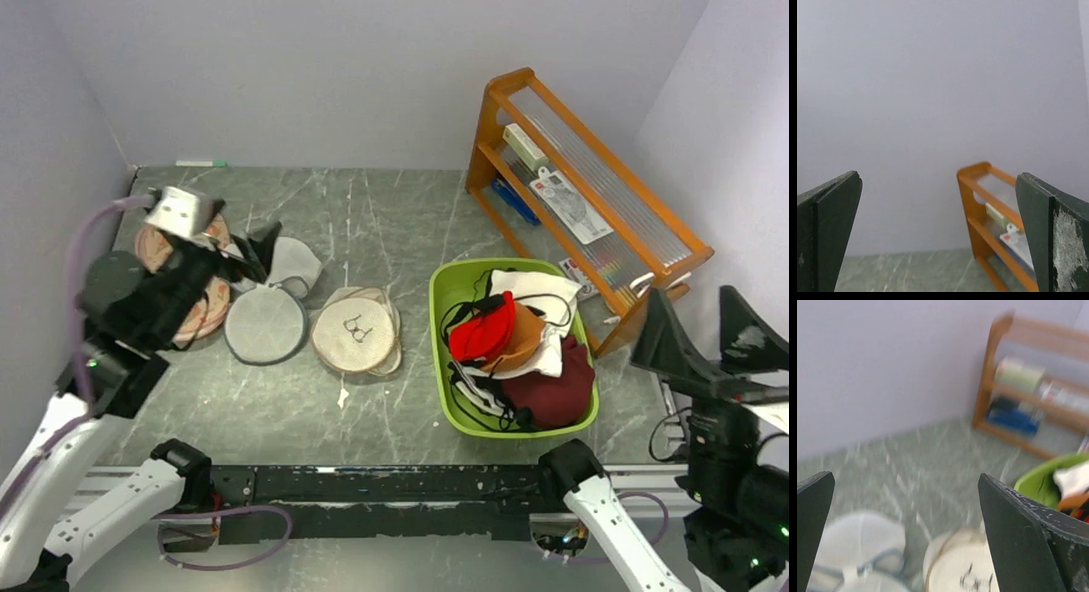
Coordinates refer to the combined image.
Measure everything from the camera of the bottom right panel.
Question: How far left or right should I steer the arm to line up with the bag @ [963, 574] (inches)?
Answer: right: 3 in

